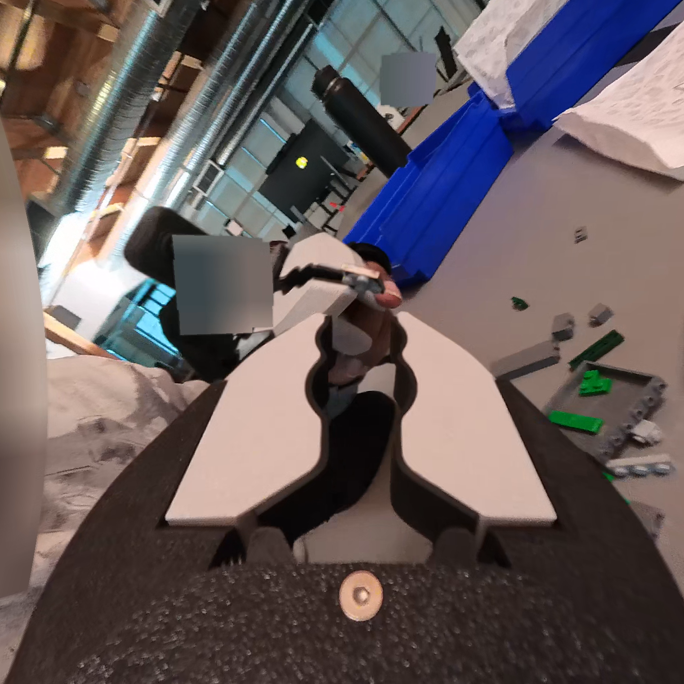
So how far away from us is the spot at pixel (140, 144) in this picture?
463.3 centimetres

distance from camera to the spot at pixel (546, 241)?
32.8 centimetres

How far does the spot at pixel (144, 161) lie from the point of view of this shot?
515.3 centimetres

